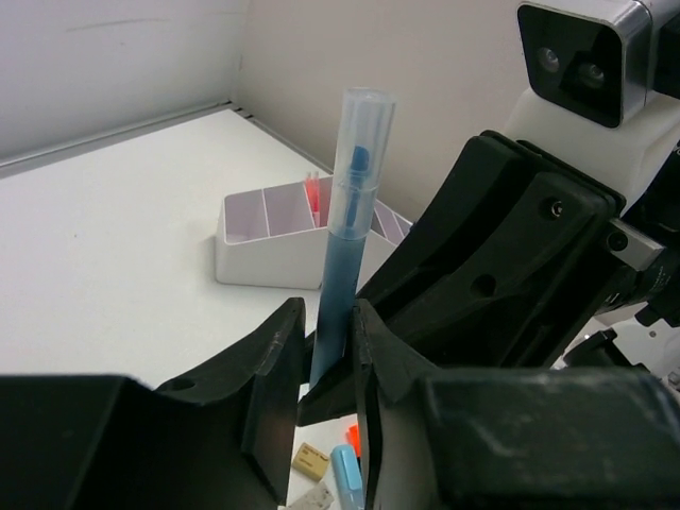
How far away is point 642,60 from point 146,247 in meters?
0.525

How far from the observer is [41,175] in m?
0.538

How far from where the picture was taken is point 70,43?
56.9 cm

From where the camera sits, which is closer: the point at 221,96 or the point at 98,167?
the point at 98,167

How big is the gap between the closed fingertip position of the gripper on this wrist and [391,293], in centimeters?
2.4

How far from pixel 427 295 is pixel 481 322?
0.098 feet

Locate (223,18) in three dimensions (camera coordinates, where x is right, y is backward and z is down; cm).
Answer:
(-22.6, -77.8, -45.7)

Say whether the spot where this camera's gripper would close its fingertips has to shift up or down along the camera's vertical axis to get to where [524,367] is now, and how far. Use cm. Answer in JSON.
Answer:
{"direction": "down", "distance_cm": 2.4}

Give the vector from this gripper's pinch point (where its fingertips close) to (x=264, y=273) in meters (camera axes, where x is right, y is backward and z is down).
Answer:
(-0.094, -0.376, 0.001)

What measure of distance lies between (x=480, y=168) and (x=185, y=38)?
2.496 feet

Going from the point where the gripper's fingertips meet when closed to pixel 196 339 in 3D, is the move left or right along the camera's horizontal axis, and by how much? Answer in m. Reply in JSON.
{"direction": "left", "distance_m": 0.157}

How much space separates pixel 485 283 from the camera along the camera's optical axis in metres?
0.142

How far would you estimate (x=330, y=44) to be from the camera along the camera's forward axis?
77.3cm

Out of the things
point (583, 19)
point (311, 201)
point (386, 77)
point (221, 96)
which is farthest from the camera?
point (221, 96)

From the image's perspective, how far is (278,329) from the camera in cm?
11.0

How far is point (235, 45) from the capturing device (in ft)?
2.771

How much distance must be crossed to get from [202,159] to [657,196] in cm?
65.4

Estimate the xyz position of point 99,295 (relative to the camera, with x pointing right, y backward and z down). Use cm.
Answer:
(-26.7, -45.1, 3.9)

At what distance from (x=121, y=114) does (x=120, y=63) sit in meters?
0.085

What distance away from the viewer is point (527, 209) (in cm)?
13.5

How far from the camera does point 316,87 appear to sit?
0.830 meters

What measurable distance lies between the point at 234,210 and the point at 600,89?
48.1cm

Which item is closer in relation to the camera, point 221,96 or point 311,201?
point 311,201

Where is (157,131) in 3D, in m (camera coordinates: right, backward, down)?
(-0.312, -0.696, -0.217)

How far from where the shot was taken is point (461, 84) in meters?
0.708

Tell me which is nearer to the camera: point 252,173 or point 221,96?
point 252,173

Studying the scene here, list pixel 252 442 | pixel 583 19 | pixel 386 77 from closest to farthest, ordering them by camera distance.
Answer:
pixel 252 442
pixel 583 19
pixel 386 77
